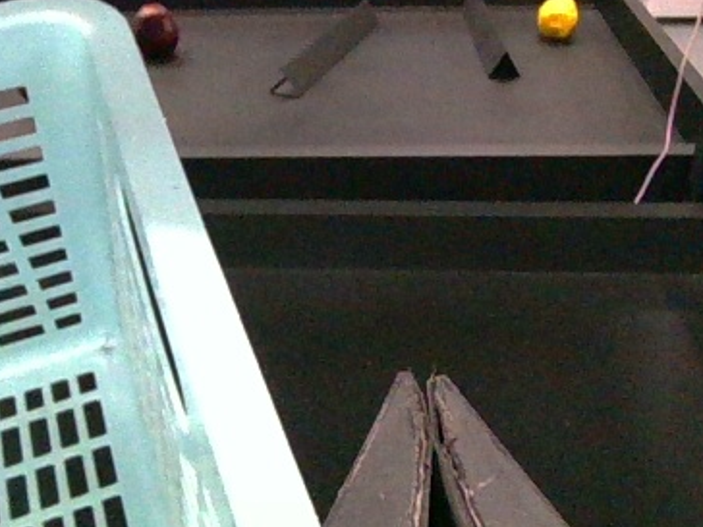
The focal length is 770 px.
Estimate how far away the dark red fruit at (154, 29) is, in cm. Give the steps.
True size ≈ 9.3 cm
Opposite edges: (145, 4), (166, 58)
Size in pixels = √((166 - 145)² + (58 - 4)²) = 58 px
Distance = focal length × true size / size in pixels = 770 × 9.3 / 58 = 123.5 cm
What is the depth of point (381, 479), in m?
0.077
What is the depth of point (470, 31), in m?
1.369
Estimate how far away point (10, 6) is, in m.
0.311
